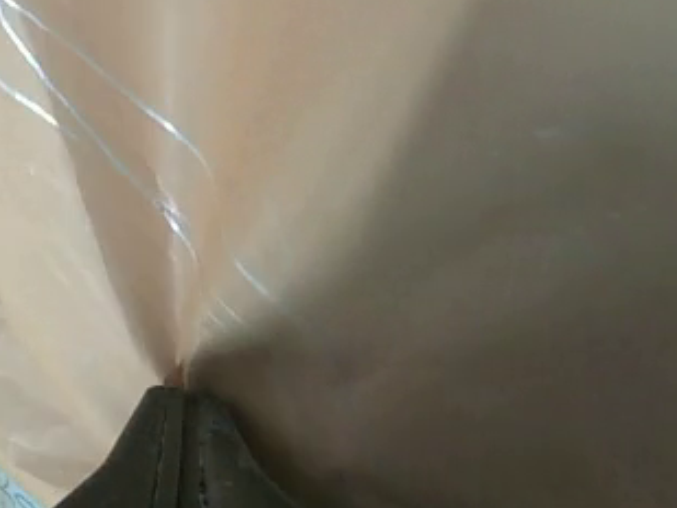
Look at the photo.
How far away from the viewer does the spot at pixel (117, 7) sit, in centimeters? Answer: 13.3 centimeters
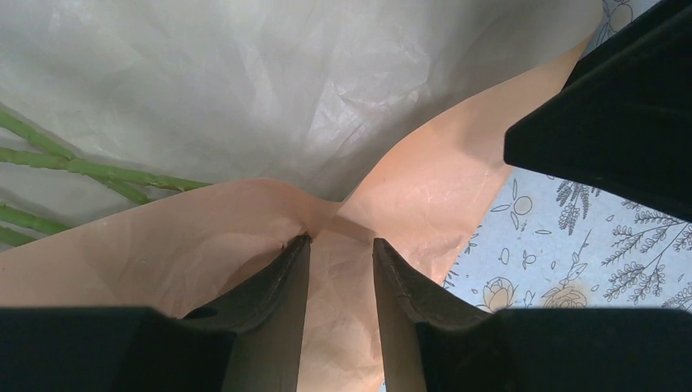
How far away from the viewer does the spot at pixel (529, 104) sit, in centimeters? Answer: 14.7 centimeters
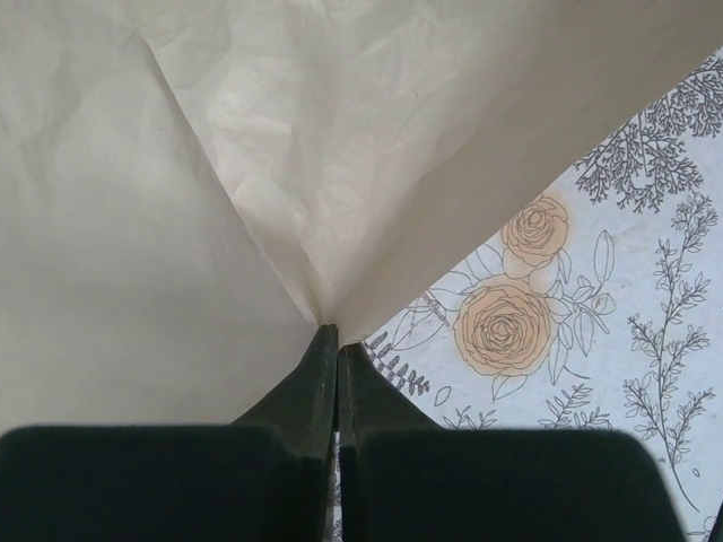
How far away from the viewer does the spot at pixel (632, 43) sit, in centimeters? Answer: 18.8 centimeters
